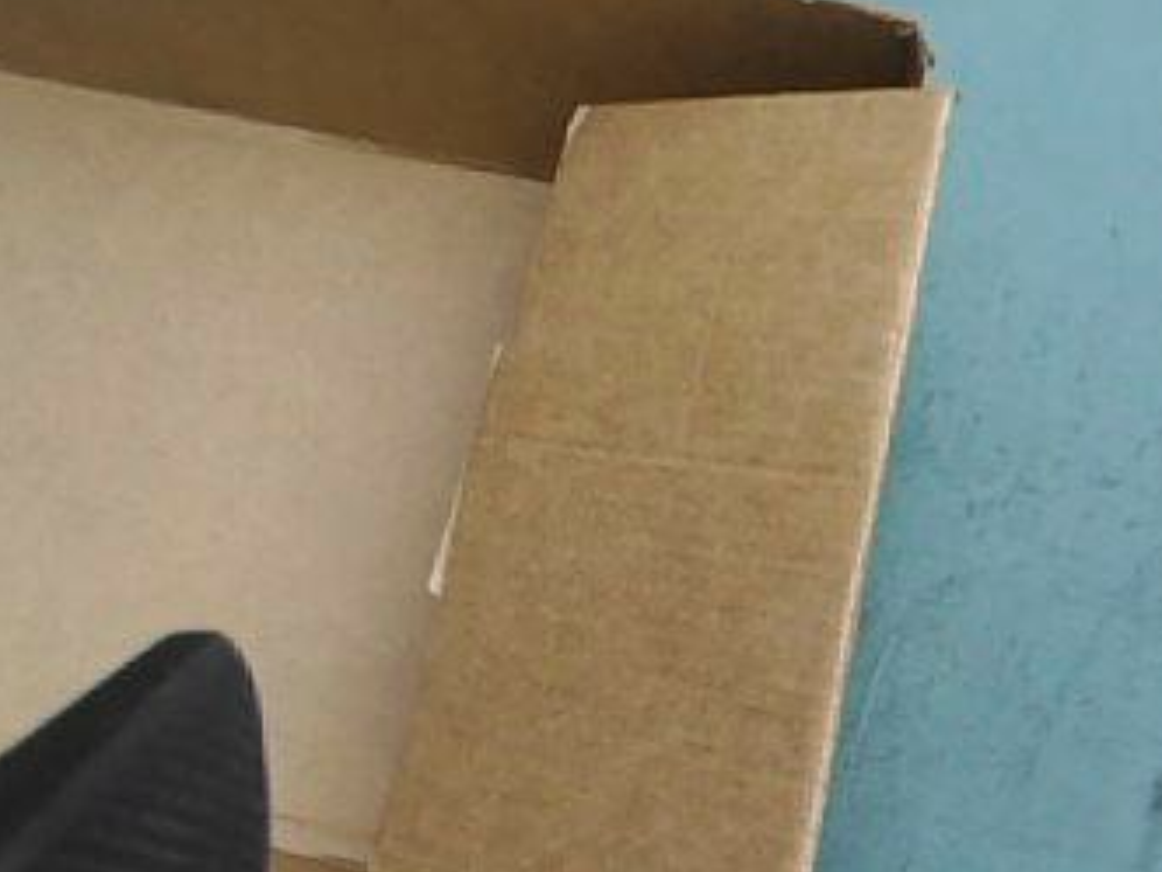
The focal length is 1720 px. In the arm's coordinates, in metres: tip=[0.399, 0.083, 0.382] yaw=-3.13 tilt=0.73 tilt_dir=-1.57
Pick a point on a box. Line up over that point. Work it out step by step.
Box: pixel (372, 292)
Spot straight below the gripper: (753, 867)
Gap right in the picture ≈ -0.100 m
Gap up in the picture ≈ 0.147 m
Picture right, in the arm's axes = (cos(yaw), sin(yaw)) = (cos(-3.13), sin(-3.13)) = (-1.000, -0.012)
Picture up, in the arm's axes = (-sin(yaw), cos(yaw)) = (0.012, -1.000)
Move = gap right × picture right + gap up × picture up = -0.100 × (-1.000, -0.012) + 0.147 × (0.012, -1.000) = (0.102, -0.146) m
Target = tip + move = (0.399, 0.083) + (0.102, -0.146) = (0.501, -0.063) m
Distance to move = √(0.102² + (-0.146)²) = 0.178 m
Lined up before moving (within 0.02 m)? 0.178 ≥ 0.02, so no
